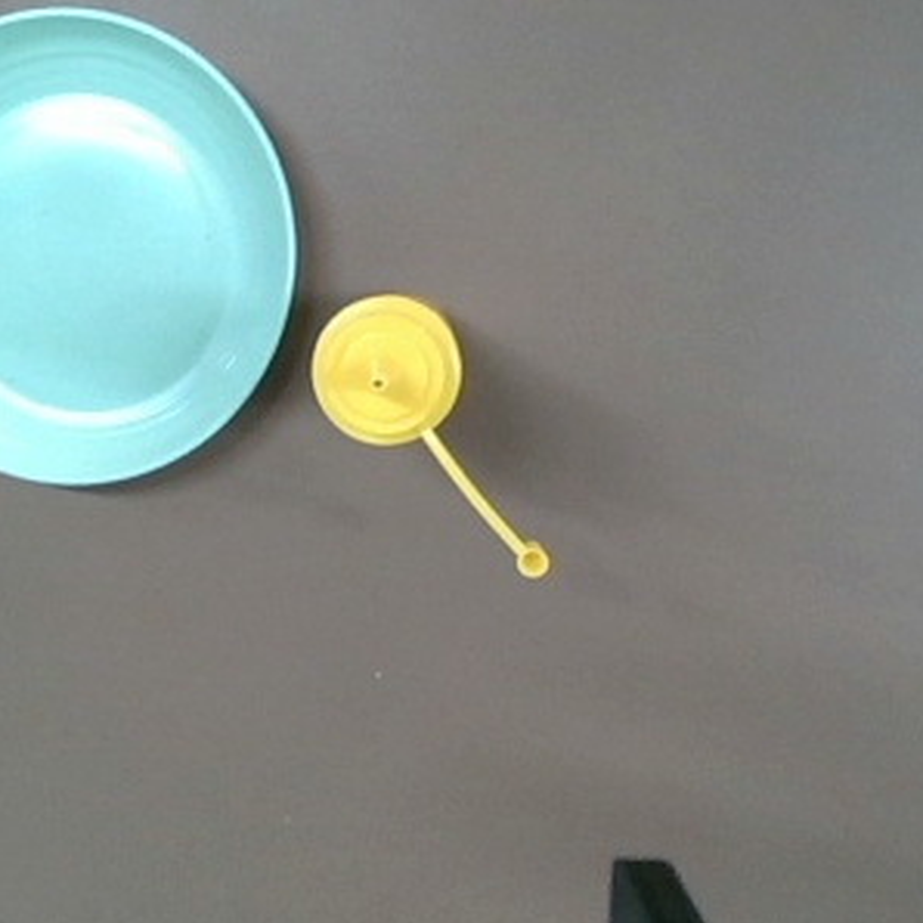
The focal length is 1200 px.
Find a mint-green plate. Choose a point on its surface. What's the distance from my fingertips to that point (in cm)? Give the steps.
Where the fingertips would meet: at (269, 884), depth ≈ 16.4 cm
Mint-green plate: at (69, 209), depth ≈ 52.6 cm
Forward = object depth - fingertip depth = 52.6 - 16.4 = 36.2 cm
Right of the fingertips ≈ -11.1 cm
Down from the fingertips ≈ -16.5 cm
Total distance = √(forward² + right² + down²) = √(36.2² + (-11.1)² + (-16.5)²) = 41.3 cm
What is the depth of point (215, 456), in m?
0.54
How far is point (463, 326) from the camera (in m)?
0.52
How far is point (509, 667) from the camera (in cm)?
53.5
